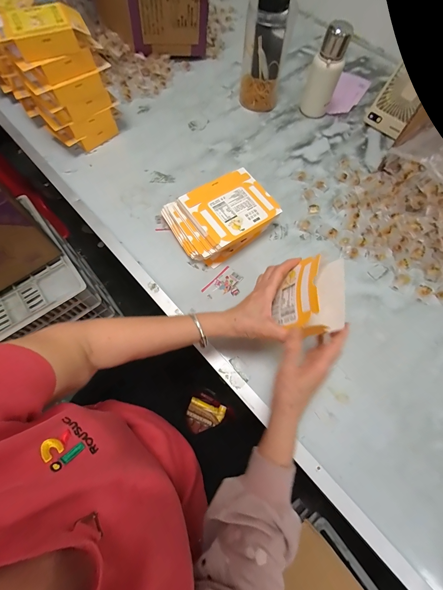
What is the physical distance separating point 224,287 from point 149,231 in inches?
8.37

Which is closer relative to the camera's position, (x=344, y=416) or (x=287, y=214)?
(x=344, y=416)

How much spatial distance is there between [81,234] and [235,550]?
1323 millimetres

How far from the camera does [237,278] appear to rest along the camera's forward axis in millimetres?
514

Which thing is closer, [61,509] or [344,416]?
[61,509]

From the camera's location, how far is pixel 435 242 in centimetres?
52.3

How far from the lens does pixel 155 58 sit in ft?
2.464

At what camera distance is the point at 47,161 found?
60.5 cm

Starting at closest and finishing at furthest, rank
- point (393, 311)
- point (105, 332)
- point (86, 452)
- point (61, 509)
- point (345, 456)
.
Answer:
point (61, 509), point (86, 452), point (105, 332), point (345, 456), point (393, 311)

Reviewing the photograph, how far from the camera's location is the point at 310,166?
0.646 meters

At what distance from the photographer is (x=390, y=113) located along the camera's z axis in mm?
675

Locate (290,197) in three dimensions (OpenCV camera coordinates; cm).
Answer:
(16.6, -23.4, 60.6)

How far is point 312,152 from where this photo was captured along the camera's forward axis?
2.183ft

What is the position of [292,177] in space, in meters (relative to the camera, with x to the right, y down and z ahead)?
(0.177, -0.294, 0.627)

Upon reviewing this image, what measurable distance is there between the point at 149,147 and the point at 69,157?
0.196 m

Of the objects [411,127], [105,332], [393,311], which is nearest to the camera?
[105,332]

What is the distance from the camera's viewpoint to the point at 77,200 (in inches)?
22.62

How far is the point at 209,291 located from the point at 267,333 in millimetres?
184

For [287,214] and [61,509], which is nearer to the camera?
[61,509]

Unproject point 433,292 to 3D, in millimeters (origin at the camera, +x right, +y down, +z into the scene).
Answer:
(425, -6, 505)

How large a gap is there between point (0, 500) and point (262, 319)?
0.295m

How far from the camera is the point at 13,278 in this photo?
27.91 inches

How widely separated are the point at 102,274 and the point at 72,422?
1046mm
